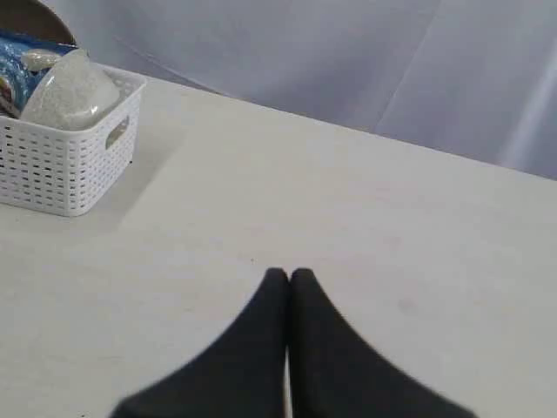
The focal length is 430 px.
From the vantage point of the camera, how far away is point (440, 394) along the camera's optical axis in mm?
316

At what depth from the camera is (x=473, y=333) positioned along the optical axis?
1.220 feet

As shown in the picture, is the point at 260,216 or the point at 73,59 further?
the point at 260,216

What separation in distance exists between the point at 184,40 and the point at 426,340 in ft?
2.284

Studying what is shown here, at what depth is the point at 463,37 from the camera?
0.722 meters

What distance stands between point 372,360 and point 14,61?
42.8cm

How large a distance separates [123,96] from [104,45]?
1.737ft

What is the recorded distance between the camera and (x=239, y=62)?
2.725ft

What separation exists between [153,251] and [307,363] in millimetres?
322

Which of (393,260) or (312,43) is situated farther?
(312,43)

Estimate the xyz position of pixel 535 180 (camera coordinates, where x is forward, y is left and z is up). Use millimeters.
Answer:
(658, -392, 17)

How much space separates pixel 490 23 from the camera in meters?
0.703

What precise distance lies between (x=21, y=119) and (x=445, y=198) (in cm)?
47.6

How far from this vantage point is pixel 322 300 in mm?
97

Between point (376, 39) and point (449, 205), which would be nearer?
point (449, 205)

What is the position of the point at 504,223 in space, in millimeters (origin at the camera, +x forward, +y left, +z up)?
(536, -281, -39)

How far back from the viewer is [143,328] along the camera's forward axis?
0.309m

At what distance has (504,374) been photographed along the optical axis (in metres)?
0.342

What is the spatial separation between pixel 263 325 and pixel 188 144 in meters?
0.471

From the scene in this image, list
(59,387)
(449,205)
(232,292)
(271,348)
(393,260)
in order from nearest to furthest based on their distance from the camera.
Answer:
(271,348)
(59,387)
(232,292)
(393,260)
(449,205)

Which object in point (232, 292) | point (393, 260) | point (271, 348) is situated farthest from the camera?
point (393, 260)

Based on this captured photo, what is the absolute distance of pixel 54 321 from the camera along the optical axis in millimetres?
300

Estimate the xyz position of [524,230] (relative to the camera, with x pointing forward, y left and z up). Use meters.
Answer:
(0.532, -0.303, -0.048)
